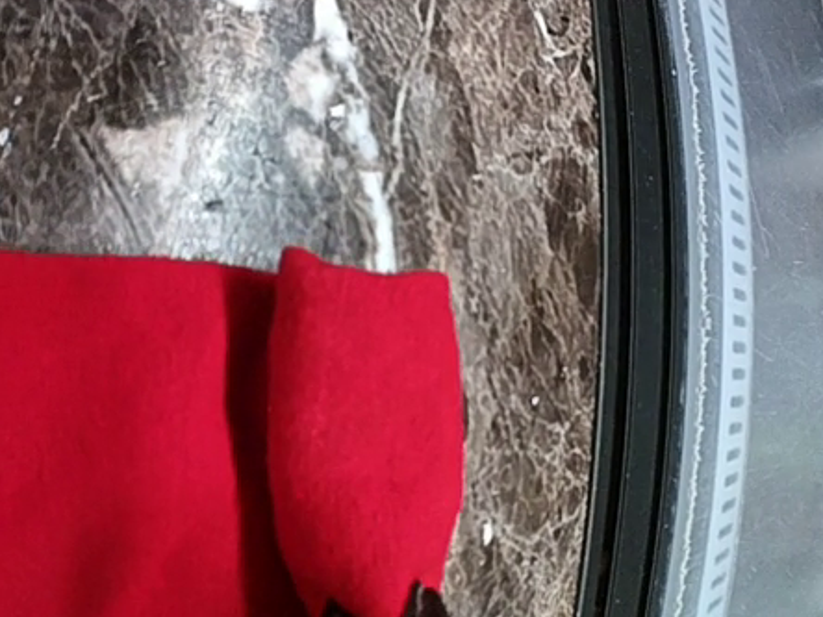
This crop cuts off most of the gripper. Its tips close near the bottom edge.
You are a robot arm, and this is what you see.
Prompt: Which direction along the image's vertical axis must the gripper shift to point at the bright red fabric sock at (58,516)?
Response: up

